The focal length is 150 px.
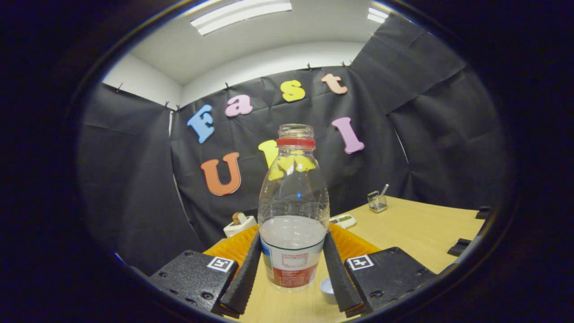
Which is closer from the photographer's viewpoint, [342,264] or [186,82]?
[342,264]

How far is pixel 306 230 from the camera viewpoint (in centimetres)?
9.8

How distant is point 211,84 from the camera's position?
1.133 metres

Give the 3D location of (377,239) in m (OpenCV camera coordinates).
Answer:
(0.303, 0.292, 0.389)

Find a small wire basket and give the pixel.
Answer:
[377,202]

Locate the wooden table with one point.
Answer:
(417,233)

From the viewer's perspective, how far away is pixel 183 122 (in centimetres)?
99.6

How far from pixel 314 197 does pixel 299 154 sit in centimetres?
3.7

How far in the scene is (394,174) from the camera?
0.894 metres

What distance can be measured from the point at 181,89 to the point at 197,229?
178.7 cm

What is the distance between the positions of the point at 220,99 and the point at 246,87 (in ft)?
0.838

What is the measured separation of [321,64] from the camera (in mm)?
1122

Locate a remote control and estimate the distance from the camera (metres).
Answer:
(342, 220), 0.614 metres

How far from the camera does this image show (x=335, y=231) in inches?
4.67

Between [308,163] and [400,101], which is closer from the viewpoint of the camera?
[308,163]

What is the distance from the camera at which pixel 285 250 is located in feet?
0.308

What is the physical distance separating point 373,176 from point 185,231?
1.401 m

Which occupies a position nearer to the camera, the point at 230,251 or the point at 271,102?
the point at 230,251

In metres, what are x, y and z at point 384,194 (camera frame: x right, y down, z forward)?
(0.661, 0.221, 0.872)

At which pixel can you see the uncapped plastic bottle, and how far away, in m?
(293, 211), 0.099 m

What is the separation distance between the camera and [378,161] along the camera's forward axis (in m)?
0.920
